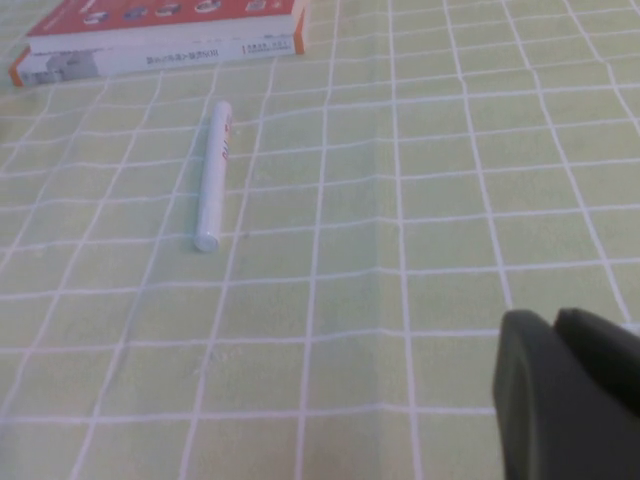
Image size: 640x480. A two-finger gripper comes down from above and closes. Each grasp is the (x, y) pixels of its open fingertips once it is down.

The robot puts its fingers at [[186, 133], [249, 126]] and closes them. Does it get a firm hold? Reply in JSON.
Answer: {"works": false, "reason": "off_balance"}

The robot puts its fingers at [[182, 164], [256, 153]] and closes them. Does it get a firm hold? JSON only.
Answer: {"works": true}

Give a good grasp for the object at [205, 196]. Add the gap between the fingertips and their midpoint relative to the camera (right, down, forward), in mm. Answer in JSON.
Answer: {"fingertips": [[190, 176], [244, 167]], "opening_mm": 36, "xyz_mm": [-61, -48, 391]}

